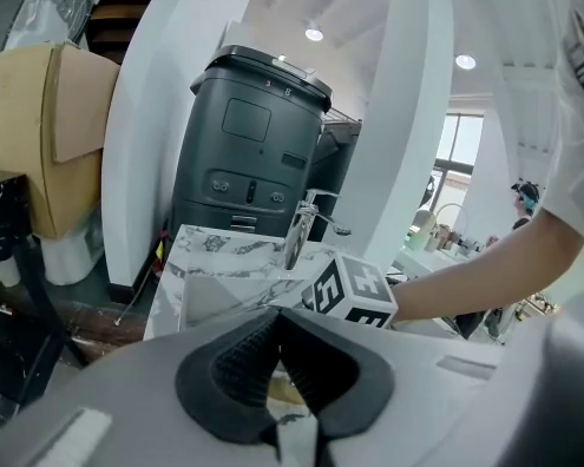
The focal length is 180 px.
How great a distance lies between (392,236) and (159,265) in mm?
974

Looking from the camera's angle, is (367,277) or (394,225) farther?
(394,225)

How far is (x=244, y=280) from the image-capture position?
1.009 ft

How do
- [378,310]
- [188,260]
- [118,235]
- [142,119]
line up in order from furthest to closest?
[118,235]
[142,119]
[188,260]
[378,310]

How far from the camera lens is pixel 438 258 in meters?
0.982

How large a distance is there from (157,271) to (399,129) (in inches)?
43.18

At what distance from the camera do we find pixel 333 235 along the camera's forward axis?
0.741m

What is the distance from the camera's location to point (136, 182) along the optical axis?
0.471 metres

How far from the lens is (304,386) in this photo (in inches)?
3.29

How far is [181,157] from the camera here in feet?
1.843

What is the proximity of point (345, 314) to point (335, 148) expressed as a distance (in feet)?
3.242

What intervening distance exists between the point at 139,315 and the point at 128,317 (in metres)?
0.049

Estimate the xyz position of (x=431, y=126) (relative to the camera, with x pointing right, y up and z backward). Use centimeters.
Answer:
(48.3, 35.9, -46.6)

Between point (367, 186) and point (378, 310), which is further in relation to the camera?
point (367, 186)

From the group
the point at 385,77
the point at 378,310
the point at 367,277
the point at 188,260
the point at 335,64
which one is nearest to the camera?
the point at 378,310

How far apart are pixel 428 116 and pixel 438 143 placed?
0.121m

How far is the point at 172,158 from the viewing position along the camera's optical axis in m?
0.849

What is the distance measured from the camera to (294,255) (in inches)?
14.47

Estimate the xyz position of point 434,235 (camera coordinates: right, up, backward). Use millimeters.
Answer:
(1002, -21, -1070)

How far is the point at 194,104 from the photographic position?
508mm

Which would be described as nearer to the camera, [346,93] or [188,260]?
[188,260]

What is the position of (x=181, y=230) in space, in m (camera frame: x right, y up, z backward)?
(-0.207, 0.004, -0.297)

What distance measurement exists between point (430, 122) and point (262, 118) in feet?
1.921
